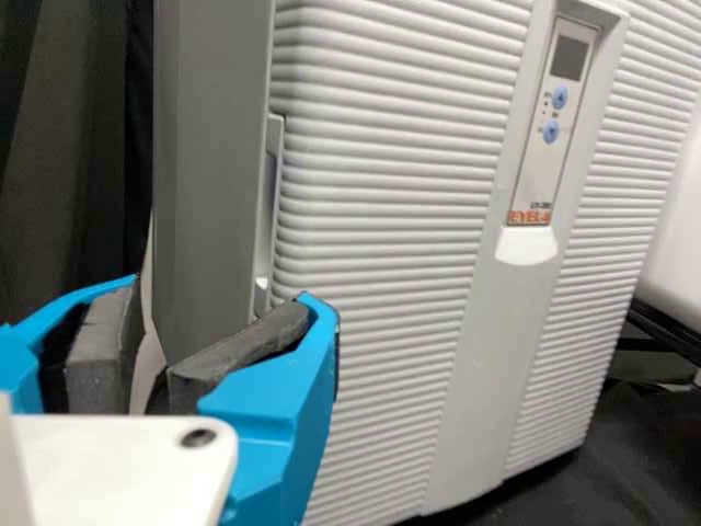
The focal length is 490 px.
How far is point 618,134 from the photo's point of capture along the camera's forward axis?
326mm

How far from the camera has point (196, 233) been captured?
37.1 cm

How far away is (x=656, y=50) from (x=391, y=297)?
239 millimetres

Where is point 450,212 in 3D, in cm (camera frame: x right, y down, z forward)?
(5.7, -2.6, 27.2)

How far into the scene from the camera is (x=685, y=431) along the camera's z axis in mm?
552

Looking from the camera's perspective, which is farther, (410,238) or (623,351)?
(623,351)

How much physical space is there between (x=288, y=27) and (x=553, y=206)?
0.653 feet

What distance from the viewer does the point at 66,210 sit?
662 millimetres

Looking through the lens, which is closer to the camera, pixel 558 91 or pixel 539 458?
pixel 558 91

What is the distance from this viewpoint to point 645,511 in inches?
16.77

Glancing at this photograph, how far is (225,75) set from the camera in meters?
0.29

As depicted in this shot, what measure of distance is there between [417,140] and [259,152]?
0.08m

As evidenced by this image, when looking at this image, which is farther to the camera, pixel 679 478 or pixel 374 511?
pixel 679 478

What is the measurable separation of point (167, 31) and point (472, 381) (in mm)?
379

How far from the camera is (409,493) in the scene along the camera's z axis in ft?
1.11

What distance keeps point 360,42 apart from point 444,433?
250 millimetres

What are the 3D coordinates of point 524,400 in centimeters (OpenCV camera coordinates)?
(13.4, 10.6, 37.4)

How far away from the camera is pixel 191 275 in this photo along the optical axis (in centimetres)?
39.1

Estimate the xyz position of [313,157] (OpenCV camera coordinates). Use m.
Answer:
(-0.015, -0.046, 0.223)

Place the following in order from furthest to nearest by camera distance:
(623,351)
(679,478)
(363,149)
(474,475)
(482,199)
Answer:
(623,351) → (679,478) → (474,475) → (482,199) → (363,149)

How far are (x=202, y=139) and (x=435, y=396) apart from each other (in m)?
0.23

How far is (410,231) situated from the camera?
26.2 centimetres

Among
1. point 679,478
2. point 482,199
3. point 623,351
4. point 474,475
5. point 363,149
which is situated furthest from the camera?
point 623,351
